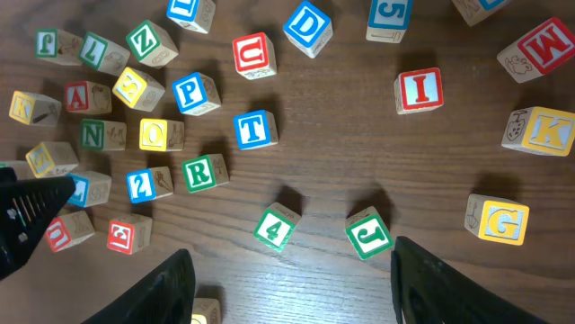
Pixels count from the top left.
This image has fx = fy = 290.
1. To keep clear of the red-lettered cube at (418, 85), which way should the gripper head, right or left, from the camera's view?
Left
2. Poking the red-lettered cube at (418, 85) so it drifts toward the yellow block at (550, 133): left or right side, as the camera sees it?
Left
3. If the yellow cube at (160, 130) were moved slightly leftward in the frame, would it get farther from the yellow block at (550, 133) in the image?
Yes
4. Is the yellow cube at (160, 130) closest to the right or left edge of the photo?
Left
